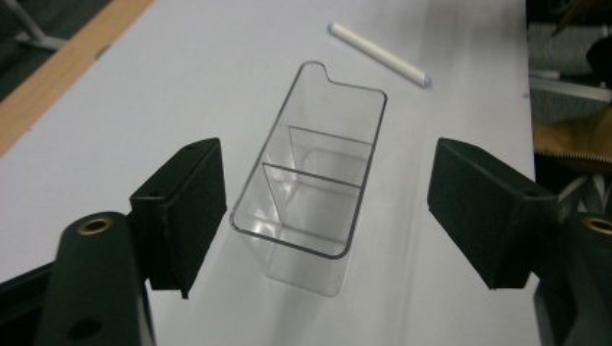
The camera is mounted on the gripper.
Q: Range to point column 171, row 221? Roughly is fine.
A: 7 cm
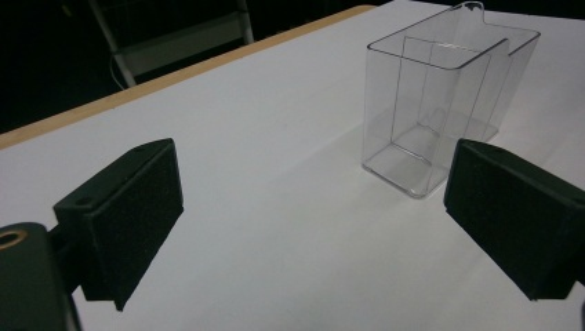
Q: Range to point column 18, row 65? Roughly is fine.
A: 145 cm
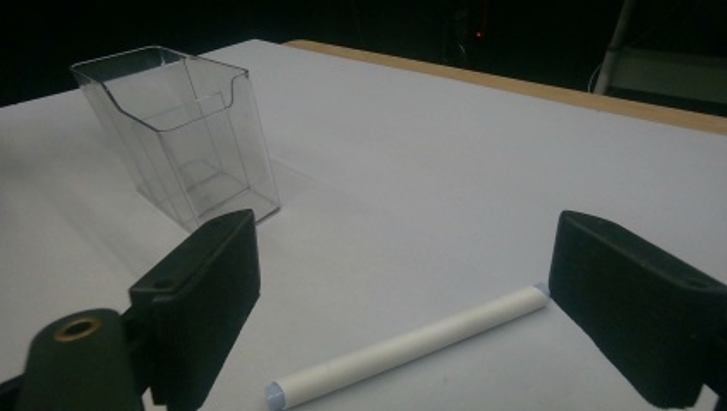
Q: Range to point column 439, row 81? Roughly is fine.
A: 47 cm
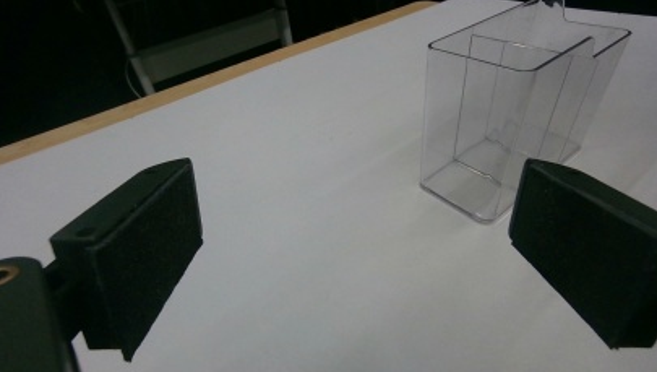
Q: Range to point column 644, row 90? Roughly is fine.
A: 33 cm
